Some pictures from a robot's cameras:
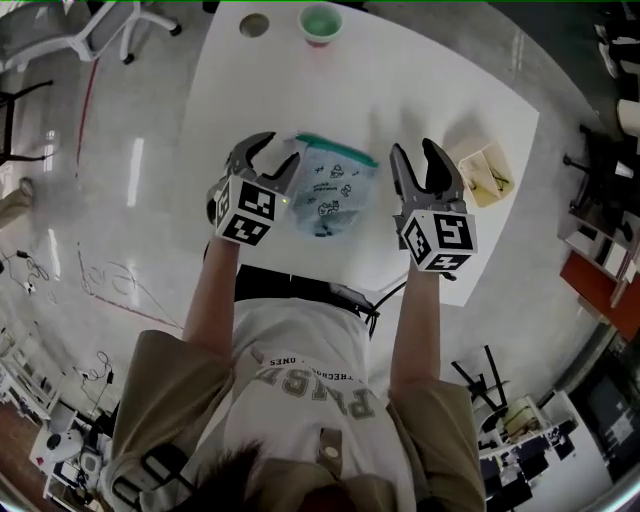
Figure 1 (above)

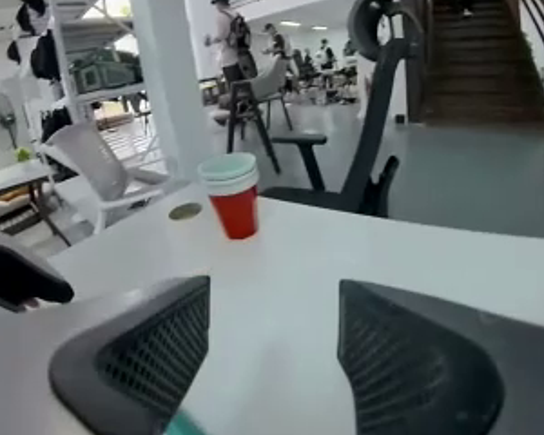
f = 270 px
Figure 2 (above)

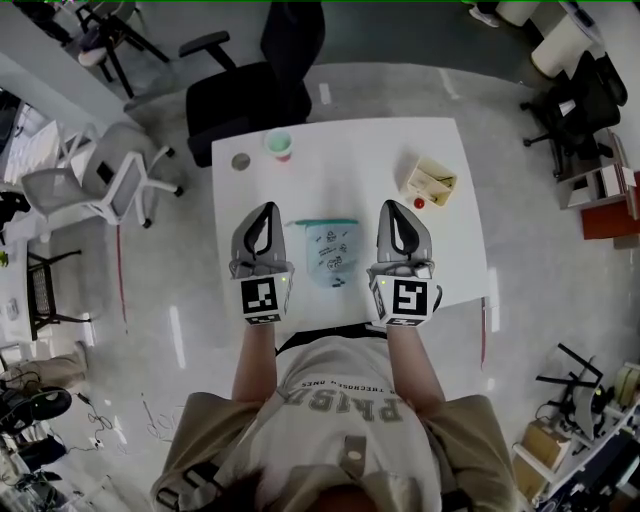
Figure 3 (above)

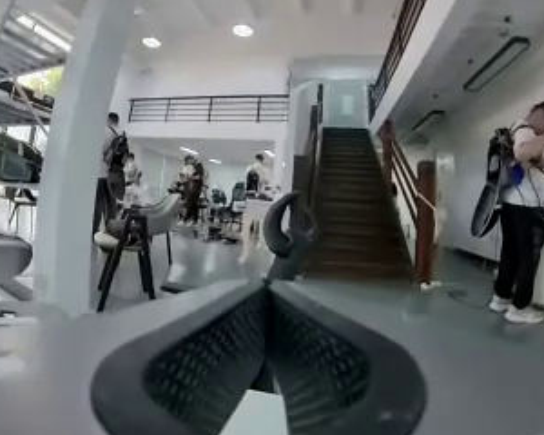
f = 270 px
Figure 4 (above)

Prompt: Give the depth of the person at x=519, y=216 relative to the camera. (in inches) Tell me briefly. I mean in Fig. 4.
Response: The depth is 60.3 inches.

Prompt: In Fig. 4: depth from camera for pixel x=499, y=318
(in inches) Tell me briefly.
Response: About 67.0 inches from the camera.

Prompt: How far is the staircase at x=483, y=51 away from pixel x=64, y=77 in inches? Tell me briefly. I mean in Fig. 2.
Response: It's about 148.0 inches.

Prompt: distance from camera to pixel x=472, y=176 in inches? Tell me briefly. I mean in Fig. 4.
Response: Estimated at 128.3 inches.

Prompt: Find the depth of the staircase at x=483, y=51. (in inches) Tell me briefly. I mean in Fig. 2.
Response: About 85.6 inches.

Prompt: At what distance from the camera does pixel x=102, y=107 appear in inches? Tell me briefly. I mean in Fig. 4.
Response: 52.6 inches from the camera.

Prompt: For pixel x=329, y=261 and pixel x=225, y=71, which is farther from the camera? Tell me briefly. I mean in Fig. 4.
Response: Pixel x=225, y=71, by depth.

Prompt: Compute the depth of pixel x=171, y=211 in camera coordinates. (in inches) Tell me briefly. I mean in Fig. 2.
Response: Roughly 18.0 inches from the viewpoint.

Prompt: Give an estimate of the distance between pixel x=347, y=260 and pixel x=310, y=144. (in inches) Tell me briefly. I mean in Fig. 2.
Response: It's about 31.1 inches.

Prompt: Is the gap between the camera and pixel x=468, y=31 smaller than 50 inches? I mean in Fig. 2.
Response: no

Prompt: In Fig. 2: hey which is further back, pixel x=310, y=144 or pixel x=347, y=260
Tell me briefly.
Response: Pixel x=310, y=144 is more distant.

